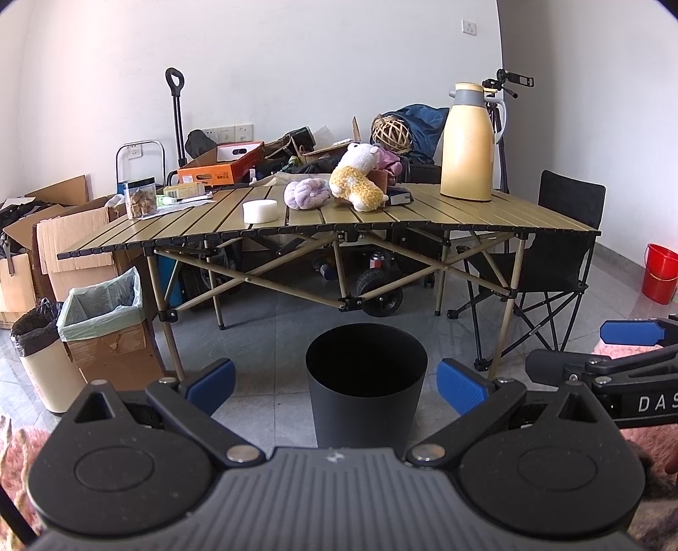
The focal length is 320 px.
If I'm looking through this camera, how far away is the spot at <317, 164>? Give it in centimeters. 100.1 cm
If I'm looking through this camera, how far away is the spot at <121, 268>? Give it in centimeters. 91.3 cm
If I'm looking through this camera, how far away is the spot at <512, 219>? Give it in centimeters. 57.1 cm
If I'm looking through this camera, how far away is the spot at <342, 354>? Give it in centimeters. 63.8 cm
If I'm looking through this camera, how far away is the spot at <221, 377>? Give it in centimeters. 12.0 cm
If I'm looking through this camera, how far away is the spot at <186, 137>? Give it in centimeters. 131.7 cm
